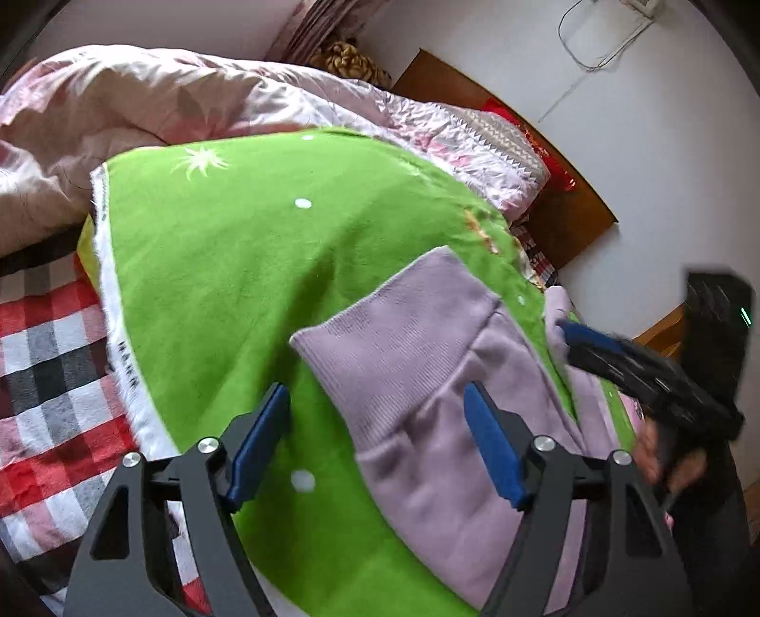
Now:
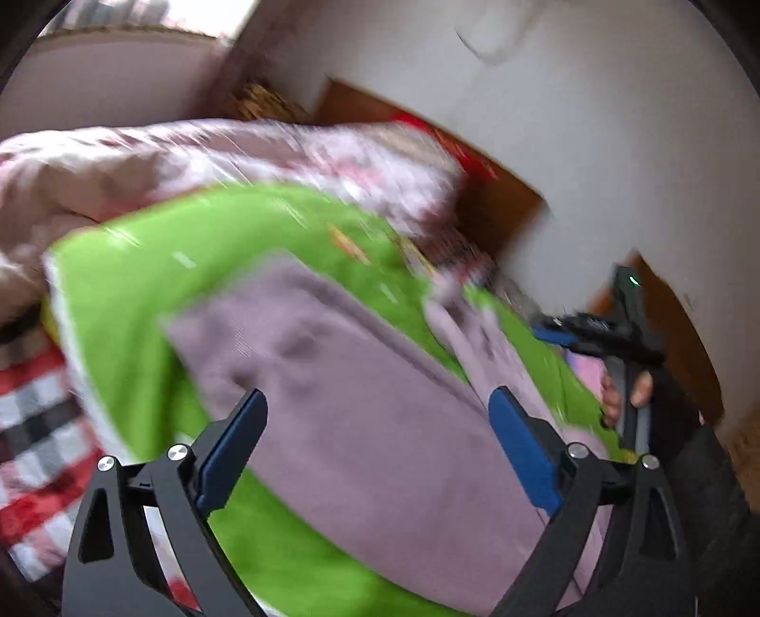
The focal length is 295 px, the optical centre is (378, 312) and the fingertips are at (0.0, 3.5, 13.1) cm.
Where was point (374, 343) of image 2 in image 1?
[531, 362]
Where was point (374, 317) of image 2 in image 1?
[520, 329]
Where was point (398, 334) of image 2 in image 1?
[535, 353]
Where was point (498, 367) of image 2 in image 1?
[596, 398]
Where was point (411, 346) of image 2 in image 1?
[544, 367]
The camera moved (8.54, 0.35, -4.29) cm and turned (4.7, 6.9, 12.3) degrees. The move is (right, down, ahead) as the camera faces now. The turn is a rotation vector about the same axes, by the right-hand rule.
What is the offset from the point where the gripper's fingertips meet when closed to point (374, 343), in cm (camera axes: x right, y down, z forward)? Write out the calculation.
In image 1: (531, 362)
Lens distortion: too large to triangulate
Depth ≈ 24.3 cm
Right of the camera = (x − centre x) × depth / focal length = (374 − 378) × 24.3 / 295 = -0.3 cm
Down from the camera = (y − centre y) × depth / focal length = (343 − 312) × 24.3 / 295 = 2.6 cm
From the fingertips = (right, down, depth) − fingertips = (-0.3, 2.6, 24.3) − (0.0, 3.5, 13.1) = (-0.3, -0.9, 11.2) cm
Between the fingers? no
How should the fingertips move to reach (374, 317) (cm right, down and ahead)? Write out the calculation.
In image 1: (520, 329)
Lens distortion: too large to triangulate
Depth ≈ 26.0 cm
Right of the camera = (x − centre x) × depth / focal length = (374 − 378) × 26.0 / 295 = -0.4 cm
Down from the camera = (y − centre y) × depth / focal length = (317 − 312) × 26.0 / 295 = 0.4 cm
From the fingertips = (right, down, depth) − fingertips = (-0.4, 0.4, 26.0) − (0.0, 3.5, 13.1) = (-0.4, -3.1, 12.9) cm
Between the fingers? no
